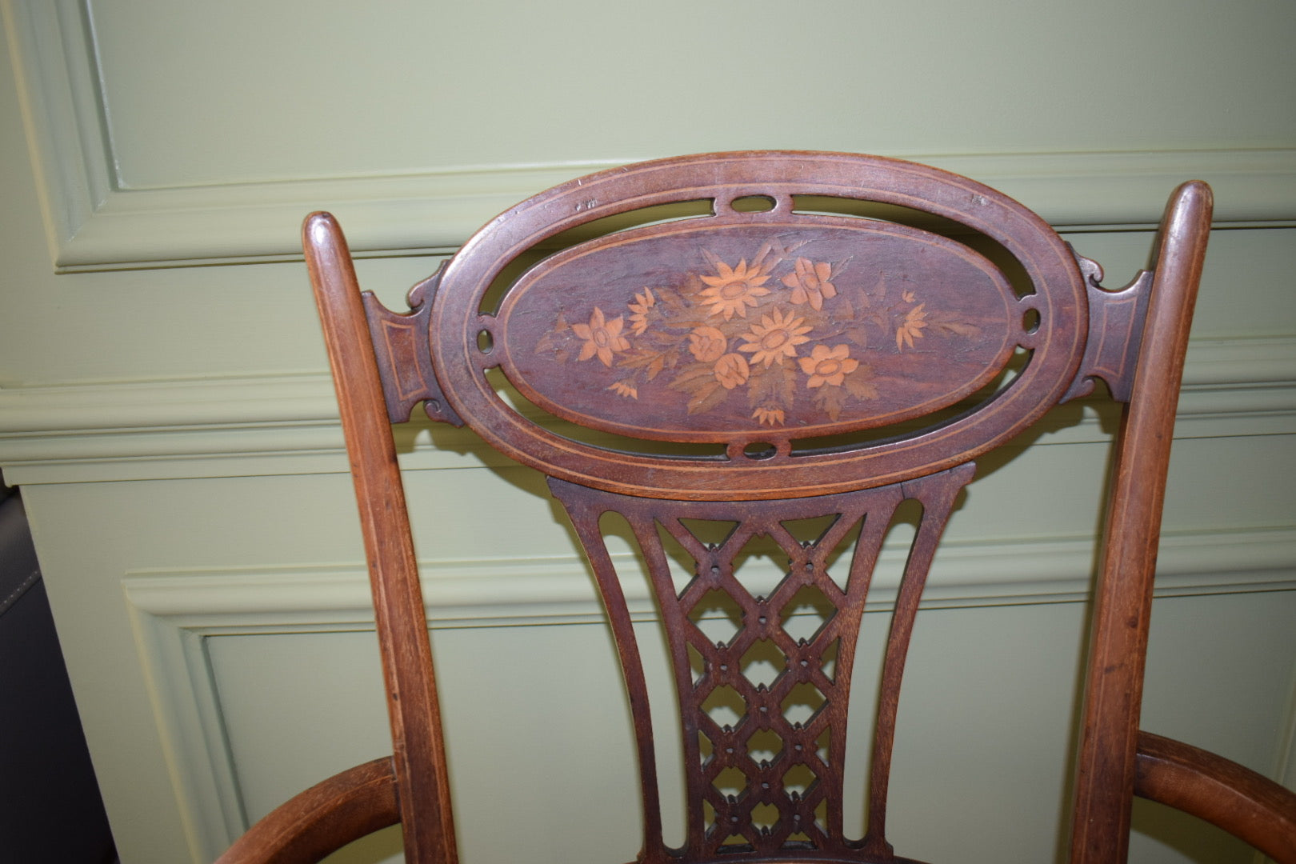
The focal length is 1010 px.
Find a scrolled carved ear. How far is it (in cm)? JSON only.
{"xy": [409, 354], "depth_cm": 57.5}
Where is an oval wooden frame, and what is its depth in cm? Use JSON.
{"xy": [726, 188], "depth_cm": 56.4}
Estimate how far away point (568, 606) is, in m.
0.792
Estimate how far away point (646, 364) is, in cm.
58.9
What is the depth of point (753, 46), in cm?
66.8
